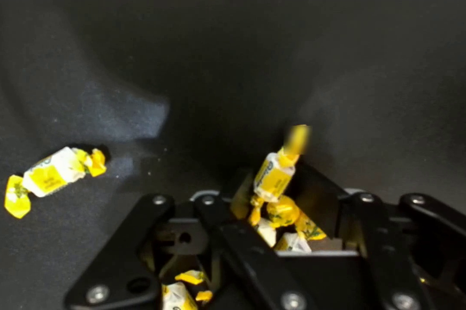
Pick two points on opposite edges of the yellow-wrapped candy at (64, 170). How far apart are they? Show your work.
Real span ≈ 5.1 cm
Endpoints: (5, 203), (100, 151)
Span in the image = √((100 - 5)² + (203 - 151)²) = 108 px
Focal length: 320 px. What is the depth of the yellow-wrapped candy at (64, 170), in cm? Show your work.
Distance from the camera = focal length · real span / span in the image = 320 · 5.1 / 108 = 15.1 cm
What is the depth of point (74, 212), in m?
0.164
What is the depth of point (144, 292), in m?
0.083
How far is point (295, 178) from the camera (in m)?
0.156
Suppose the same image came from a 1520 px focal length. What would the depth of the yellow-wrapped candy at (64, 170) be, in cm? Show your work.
Distance from the camera = focal length · real span / span in the image = 1520 · 5.1 / 108 = 71.8 cm
